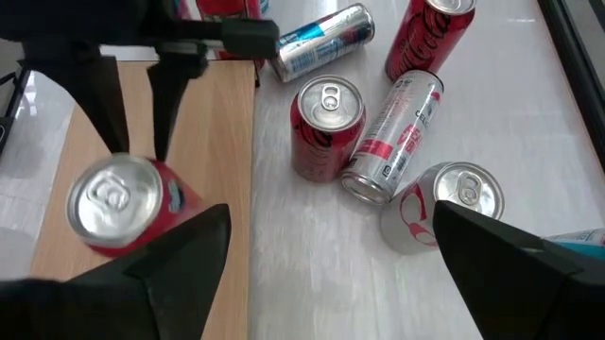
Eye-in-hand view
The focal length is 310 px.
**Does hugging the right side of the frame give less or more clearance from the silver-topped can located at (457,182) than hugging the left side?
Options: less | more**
less

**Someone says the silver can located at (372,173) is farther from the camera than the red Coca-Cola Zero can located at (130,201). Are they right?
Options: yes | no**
yes

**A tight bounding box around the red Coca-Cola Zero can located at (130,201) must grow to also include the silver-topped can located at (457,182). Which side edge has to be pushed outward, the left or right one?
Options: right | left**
right

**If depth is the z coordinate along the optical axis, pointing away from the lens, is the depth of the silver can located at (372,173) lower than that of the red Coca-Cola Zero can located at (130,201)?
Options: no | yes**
no

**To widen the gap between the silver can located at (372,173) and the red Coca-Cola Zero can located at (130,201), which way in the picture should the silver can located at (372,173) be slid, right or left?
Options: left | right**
right

